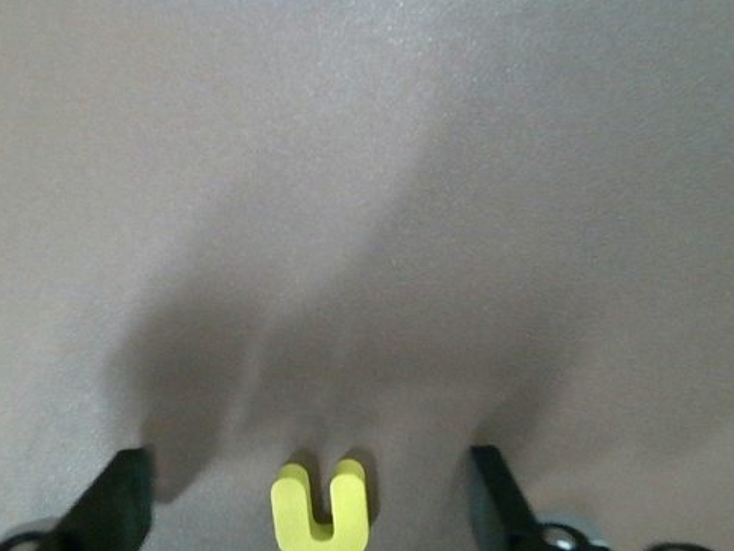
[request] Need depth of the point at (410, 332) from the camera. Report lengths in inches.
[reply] ~5.8 in
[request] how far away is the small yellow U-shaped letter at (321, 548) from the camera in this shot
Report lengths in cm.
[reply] ~14.7 cm
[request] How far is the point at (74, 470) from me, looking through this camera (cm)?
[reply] ~15.3 cm
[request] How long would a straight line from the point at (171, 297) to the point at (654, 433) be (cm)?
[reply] ~12.6 cm
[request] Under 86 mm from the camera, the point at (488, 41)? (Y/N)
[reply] N
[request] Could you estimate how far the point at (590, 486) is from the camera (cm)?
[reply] ~15.2 cm
